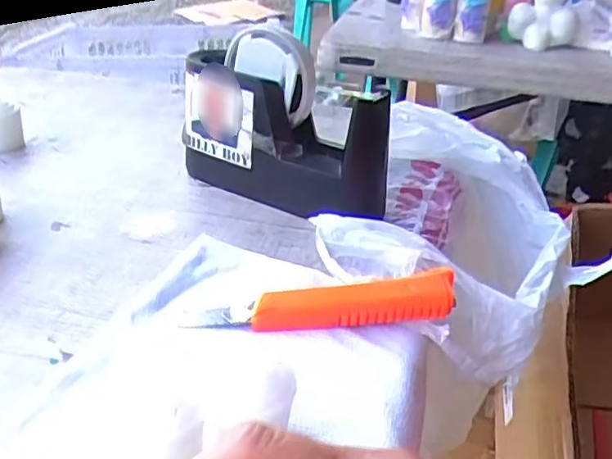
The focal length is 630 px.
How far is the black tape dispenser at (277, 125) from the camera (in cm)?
51.8
